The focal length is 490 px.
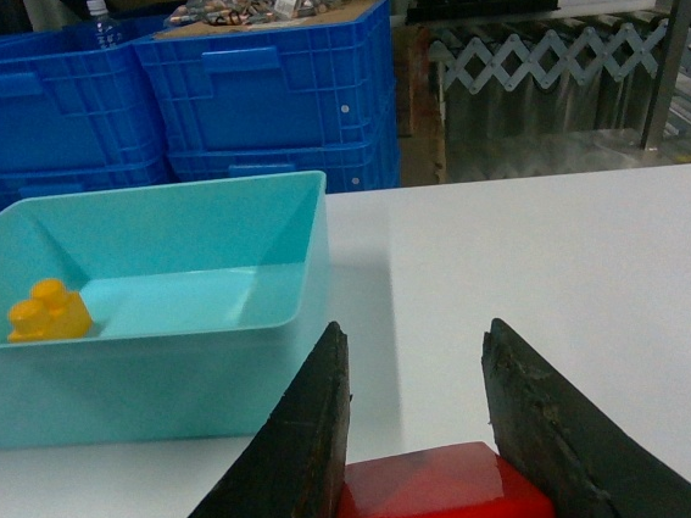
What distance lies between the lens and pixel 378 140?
0.767 metres

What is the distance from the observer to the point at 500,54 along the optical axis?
1457mm

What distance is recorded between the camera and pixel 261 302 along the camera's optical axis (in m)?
0.468

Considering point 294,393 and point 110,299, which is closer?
point 294,393

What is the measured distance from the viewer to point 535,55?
1.451 m

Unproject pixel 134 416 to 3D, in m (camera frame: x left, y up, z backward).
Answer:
(0.138, -0.104, -0.323)

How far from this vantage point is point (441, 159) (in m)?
1.120

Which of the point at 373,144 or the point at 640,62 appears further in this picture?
the point at 640,62

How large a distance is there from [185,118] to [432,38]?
3.436 feet

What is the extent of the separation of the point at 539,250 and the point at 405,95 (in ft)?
2.105

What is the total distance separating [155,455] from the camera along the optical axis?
336 mm

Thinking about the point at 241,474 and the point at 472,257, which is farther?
the point at 472,257

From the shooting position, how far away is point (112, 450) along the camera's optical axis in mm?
343

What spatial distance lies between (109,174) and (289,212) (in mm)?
381

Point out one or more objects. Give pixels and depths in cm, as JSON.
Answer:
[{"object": "red block", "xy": [446, 501], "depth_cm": 6.8}, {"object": "white table", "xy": [574, 257], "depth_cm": 48.7}]

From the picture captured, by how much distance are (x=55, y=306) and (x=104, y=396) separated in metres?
0.147

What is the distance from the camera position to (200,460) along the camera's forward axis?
0.328m

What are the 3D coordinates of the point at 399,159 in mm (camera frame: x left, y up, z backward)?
(-114, 212, -1041)
